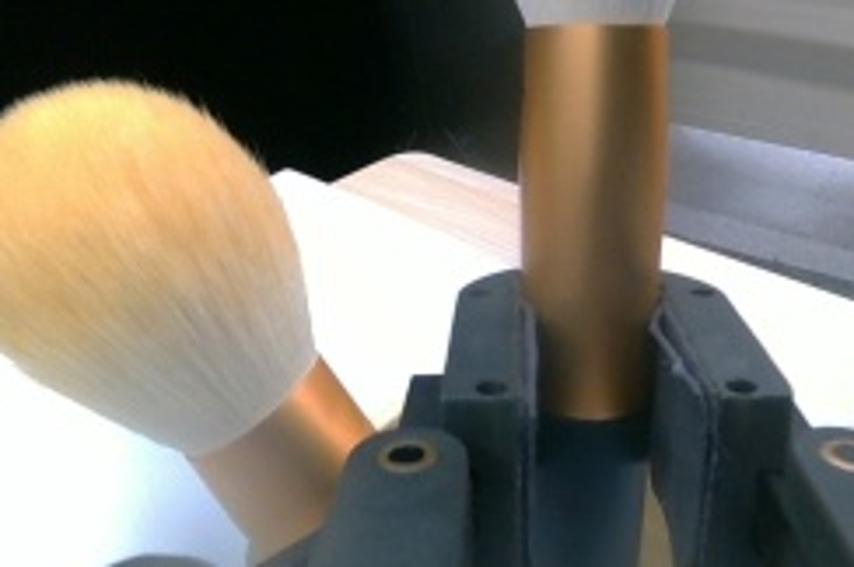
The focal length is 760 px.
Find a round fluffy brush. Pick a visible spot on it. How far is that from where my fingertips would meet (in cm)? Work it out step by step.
Where the fingertips would meet: pixel (577, 333), depth ≈ 11.2 cm
Round fluffy brush: pixel (134, 264), depth ≈ 9.4 cm
Forward = object depth − fingertip depth = 9.4 − 11.2 = -1.8 cm
Right of the fingertips ≈ -5.6 cm
Down from the fingertips ≈ -1.0 cm
Distance = √(forward² + right² + down²) = √((-1.8)² + (-5.6)² + (-1.0)²) = 6.0 cm
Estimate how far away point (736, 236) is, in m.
1.60
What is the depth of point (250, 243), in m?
0.10
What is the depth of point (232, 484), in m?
0.11
